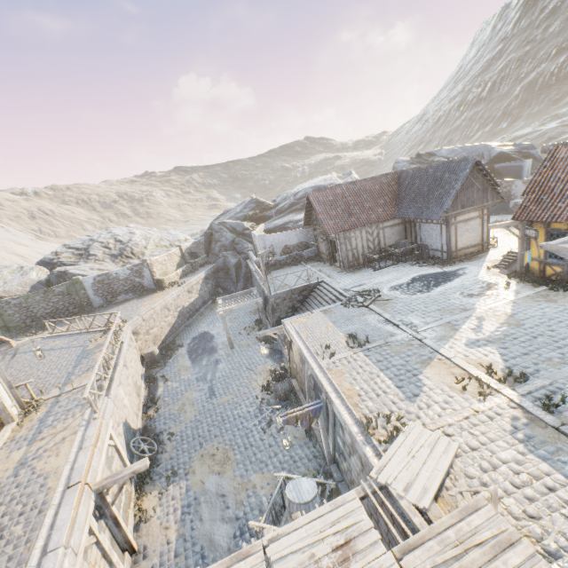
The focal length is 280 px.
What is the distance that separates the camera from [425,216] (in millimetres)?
17875

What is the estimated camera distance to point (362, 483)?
20.4 ft

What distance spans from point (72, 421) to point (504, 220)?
32.6 metres

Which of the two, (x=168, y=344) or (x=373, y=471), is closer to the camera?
(x=373, y=471)

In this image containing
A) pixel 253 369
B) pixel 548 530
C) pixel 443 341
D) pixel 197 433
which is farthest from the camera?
pixel 253 369

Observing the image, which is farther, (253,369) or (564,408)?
(253,369)

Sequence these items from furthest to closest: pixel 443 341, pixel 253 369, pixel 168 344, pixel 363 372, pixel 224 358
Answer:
pixel 168 344 → pixel 224 358 → pixel 253 369 → pixel 443 341 → pixel 363 372

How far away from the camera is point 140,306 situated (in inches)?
940

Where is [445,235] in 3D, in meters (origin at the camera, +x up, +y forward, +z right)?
(3.03, 17.80, 10.15)

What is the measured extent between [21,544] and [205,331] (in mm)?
17739

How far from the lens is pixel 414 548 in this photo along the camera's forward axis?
16.2 feet

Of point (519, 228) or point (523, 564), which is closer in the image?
point (523, 564)

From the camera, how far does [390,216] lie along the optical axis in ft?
68.3

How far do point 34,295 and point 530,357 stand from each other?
33.1m

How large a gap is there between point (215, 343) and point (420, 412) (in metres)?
16.8

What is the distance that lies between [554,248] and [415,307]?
17.7 ft

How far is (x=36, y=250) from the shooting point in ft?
212

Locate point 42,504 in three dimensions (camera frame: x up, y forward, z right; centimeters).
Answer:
(-599, 771, -657)

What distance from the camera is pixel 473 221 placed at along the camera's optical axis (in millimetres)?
17734

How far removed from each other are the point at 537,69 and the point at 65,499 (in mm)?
116381

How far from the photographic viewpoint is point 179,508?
33.5 ft

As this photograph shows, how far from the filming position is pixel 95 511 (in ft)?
26.8

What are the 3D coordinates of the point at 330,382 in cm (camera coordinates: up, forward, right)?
(-340, 977, 160)
